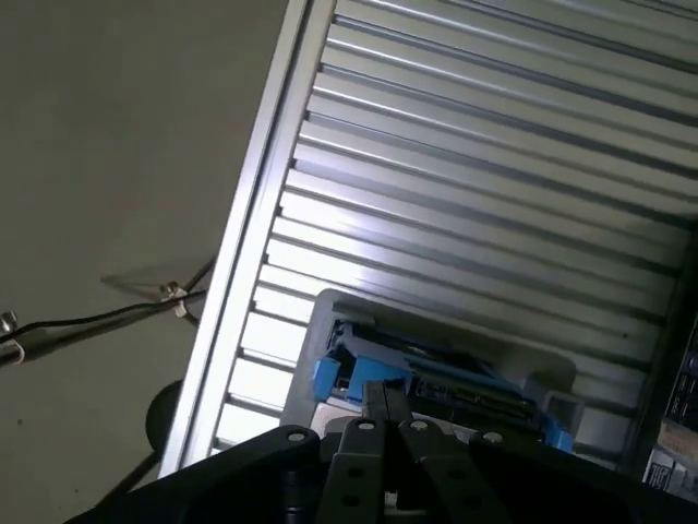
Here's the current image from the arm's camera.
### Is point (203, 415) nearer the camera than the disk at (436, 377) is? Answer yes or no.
No

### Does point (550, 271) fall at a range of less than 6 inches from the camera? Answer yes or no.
No

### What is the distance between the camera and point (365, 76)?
34.5 centimeters

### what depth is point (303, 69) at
34.6 centimeters

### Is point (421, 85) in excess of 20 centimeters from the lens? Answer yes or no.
Yes

